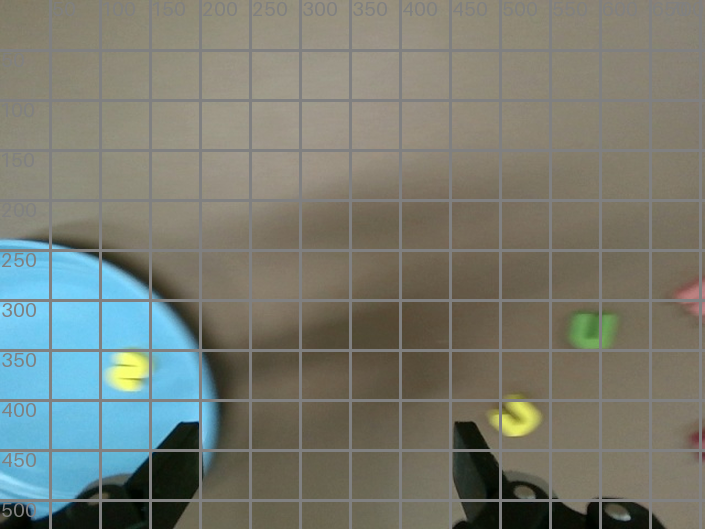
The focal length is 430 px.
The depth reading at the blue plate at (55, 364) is 25.8 cm.
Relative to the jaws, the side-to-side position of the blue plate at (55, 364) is 17.3 cm to the left.
